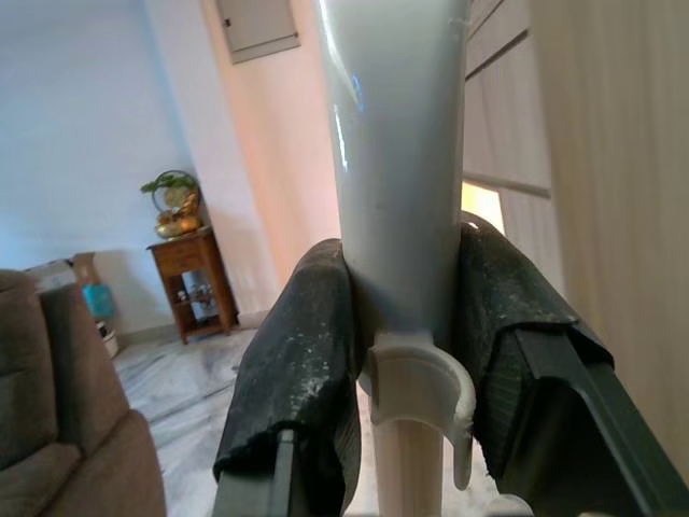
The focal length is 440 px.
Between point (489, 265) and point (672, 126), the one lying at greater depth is point (672, 126).
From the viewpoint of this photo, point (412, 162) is 7 cm away.
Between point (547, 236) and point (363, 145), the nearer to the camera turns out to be point (363, 145).
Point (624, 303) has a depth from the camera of 94 cm.
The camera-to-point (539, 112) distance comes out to 91 cm.
